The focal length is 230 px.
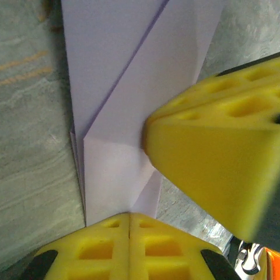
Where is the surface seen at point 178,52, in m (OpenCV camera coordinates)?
(0.014, -0.032, 0.085)

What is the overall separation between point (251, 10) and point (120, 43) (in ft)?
0.321

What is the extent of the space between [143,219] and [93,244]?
0.020 meters

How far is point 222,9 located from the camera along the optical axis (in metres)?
0.099

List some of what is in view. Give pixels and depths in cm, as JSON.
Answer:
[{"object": "paper", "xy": [115, 117], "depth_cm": 6.9}]

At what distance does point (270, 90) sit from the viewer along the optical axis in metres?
0.065

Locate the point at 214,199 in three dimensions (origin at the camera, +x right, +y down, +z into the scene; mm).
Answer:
(21, 17, 65)

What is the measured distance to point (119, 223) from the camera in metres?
0.080

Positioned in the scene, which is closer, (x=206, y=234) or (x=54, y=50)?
(x=54, y=50)

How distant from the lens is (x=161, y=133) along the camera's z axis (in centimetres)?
7.1

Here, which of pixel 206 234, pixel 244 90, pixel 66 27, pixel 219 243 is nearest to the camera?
pixel 66 27

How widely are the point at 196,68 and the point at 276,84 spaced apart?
3.8cm

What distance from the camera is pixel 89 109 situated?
6.1 centimetres

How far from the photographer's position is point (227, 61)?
4.73 inches

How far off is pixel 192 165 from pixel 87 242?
0.130 feet

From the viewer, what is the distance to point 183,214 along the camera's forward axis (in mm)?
140

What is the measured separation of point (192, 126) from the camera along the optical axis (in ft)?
0.204

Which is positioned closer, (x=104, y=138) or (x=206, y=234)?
(x=104, y=138)
